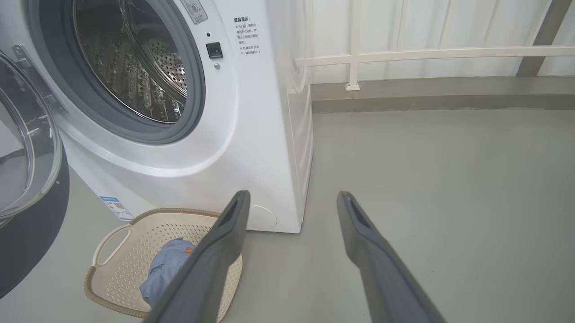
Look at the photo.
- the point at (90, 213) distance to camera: 73.8 cm
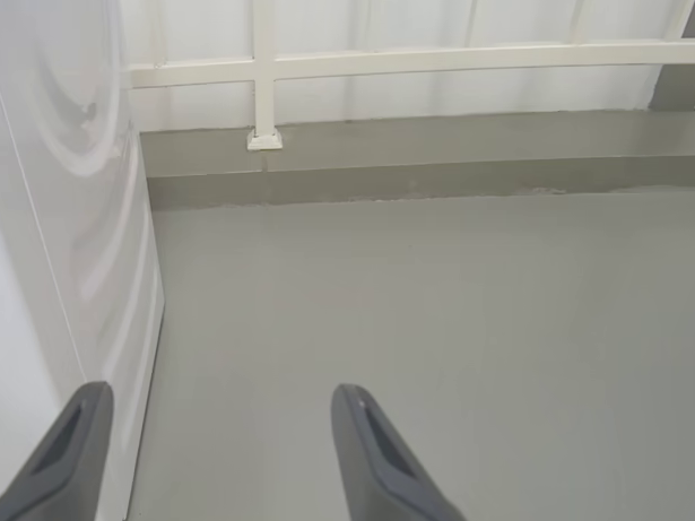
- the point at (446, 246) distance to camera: 93.7 cm
